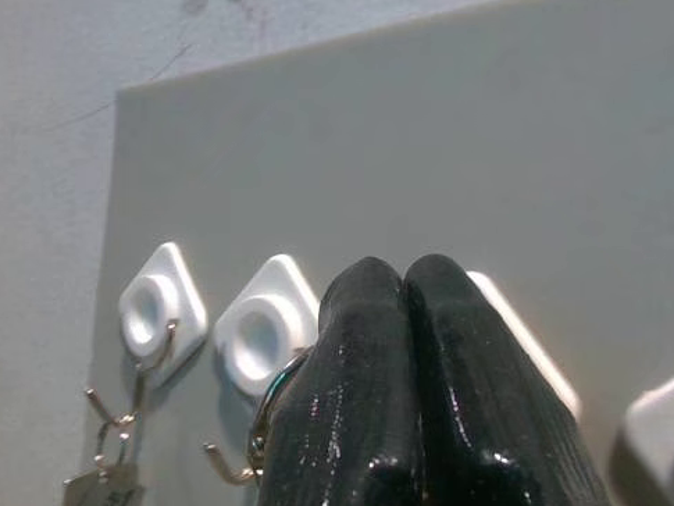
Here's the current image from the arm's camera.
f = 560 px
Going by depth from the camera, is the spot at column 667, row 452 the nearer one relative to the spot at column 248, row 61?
yes
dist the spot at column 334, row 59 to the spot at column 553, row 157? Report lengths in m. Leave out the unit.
0.078
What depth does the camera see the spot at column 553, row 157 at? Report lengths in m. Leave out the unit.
0.121
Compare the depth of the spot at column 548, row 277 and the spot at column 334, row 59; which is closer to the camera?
spot at column 548, row 277
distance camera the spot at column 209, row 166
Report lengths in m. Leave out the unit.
0.207
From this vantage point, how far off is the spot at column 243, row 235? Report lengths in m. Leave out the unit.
0.188
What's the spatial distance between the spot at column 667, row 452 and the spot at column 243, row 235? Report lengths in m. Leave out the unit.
0.133
